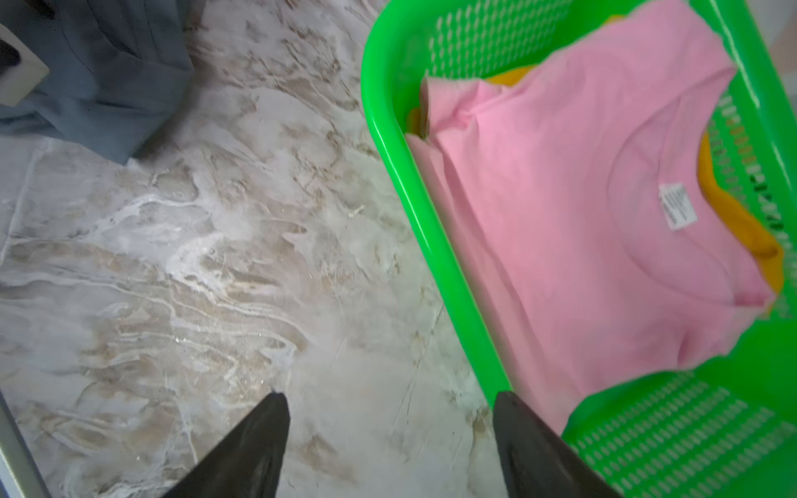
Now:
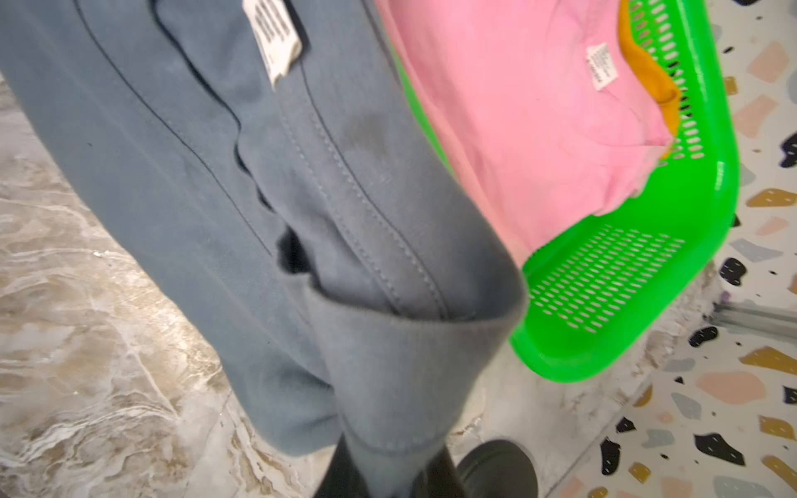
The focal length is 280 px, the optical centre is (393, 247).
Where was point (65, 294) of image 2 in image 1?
[148, 371]
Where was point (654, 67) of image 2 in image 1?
[745, 216]
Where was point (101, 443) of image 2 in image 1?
out of view
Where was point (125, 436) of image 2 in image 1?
out of view
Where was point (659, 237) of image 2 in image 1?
[760, 411]
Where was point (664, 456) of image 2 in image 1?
out of view
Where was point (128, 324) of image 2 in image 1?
[187, 404]
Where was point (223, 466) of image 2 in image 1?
out of view
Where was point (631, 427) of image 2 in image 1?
out of view
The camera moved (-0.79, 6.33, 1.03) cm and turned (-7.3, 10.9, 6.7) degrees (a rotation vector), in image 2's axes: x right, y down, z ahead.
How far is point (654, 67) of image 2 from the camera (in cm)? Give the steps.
In image 1: (745, 216)
Lens distortion: small, but non-square pixels can throw off triangulation
Estimated depth ≈ 23.3 cm
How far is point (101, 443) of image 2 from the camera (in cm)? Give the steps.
In image 1: out of view, so can't triangulate
Estimated depth ≈ 20.1 cm
